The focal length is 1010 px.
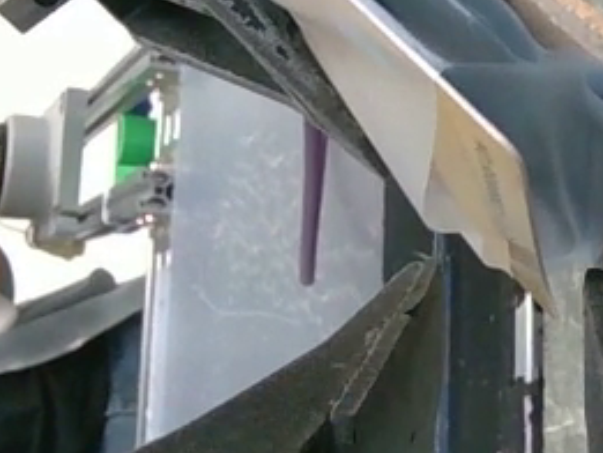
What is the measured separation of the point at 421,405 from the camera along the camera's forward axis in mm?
127

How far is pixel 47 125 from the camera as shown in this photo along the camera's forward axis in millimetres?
1112

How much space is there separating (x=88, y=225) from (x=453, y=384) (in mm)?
671

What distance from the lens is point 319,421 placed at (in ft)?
0.29

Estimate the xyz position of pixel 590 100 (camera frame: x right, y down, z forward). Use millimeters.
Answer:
(31, -14, 105)

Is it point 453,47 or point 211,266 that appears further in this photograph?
point 211,266

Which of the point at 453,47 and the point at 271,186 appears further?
the point at 271,186

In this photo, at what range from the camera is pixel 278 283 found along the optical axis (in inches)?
24.28

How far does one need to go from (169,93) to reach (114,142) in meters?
0.13

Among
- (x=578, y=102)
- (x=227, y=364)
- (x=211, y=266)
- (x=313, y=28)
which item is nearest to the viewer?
(x=578, y=102)

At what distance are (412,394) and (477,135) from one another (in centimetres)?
3.1

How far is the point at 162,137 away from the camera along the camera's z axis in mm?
905

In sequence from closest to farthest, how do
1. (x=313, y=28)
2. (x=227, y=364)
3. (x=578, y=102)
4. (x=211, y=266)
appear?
(x=578, y=102)
(x=313, y=28)
(x=227, y=364)
(x=211, y=266)

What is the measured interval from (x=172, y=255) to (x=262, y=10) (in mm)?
685

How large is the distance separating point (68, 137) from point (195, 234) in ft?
1.17

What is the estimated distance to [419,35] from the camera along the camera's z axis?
0.11 meters

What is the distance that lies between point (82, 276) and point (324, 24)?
113.3 centimetres

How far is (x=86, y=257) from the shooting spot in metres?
1.25

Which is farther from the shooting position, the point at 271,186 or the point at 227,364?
the point at 227,364

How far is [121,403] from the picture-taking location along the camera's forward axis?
119.3cm

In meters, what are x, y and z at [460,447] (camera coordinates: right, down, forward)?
(0.066, 0.091, 0.415)

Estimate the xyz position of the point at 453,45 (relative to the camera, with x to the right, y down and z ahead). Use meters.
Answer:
(0.017, -0.020, 0.111)

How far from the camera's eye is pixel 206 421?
0.10 meters
